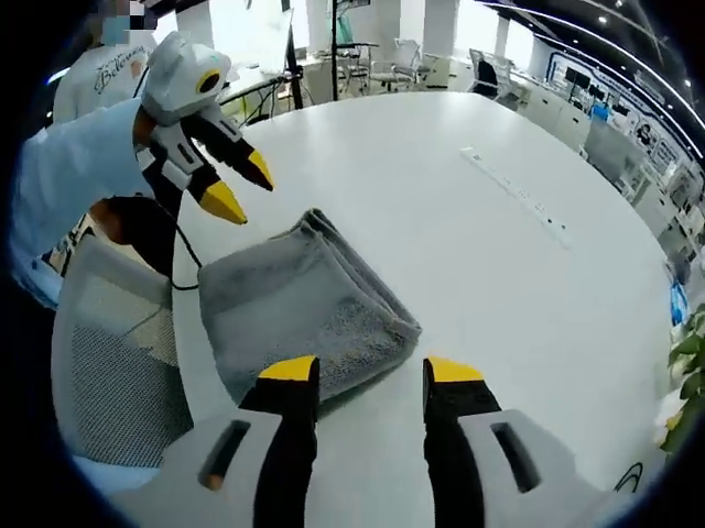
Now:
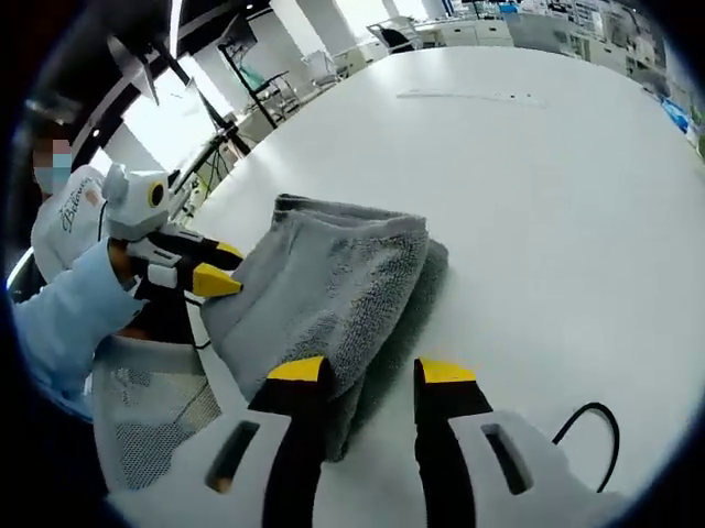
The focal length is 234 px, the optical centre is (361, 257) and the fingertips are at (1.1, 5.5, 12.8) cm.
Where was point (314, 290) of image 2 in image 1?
[313, 323]
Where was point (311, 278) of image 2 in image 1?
[313, 311]
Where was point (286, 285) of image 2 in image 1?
[290, 302]
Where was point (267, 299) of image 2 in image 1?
[267, 304]
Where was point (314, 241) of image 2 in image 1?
[328, 281]
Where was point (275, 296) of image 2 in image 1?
[276, 306]
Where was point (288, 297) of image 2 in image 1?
[287, 314]
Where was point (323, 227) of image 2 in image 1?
[340, 273]
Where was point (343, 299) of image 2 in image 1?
[337, 348]
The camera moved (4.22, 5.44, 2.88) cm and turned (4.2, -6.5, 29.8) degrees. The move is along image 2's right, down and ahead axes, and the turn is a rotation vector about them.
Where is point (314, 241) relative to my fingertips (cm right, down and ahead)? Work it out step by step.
In image 1: (328, 281)
Lens distortion: small
Without the rotation = (328, 281) rotated by (-4.2, 6.5, -29.8) degrees = (374, 304)
Disparity in y = 304 - 241 = 63 px
Pixels from centre = 304 - 257 = 47 px
Depth = (focal length × move down - pixels from centre × move ahead) / disparity = (234 × 5.44 - 47 × 2.88) / 63 = (1272.96 - 135.36) / 63 = 1137.6 / 63 = 18.1 cm
Right of the camera = (x - centre x) × depth / focal length = (314 - 361) × 18.1 / 234 = -3.6 cm
Down from the camera = (y - centre y) × depth / focal length = (241 - 257) × 18.1 / 234 = -1.2 cm
Offset = (right, down, depth) - fingertips = (-3.6, -1.2, 18.1) - (1.1, 5.5, 12.8) = (-4.7, -6.7, 5.3) cm
If I closed now, would that point be between the fingertips? no
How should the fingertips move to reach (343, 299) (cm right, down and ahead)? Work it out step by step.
In image 1: (337, 348)
Lens distortion: too large to triangulate
Depth ≈ 13.5 cm
Right of the camera = (x - centre x) × depth / focal length = (343 - 361) × 13.5 / 234 = -1.0 cm
Down from the camera = (y - centre y) × depth / focal length = (299 - 257) × 13.5 / 234 = 2.4 cm
Offset = (right, down, depth) - fingertips = (-1.0, 2.4, 13.5) - (1.1, 5.5, 12.8) = (-2.1, -3.1, 0.7) cm
If I closed now, would that point be between the fingertips? no
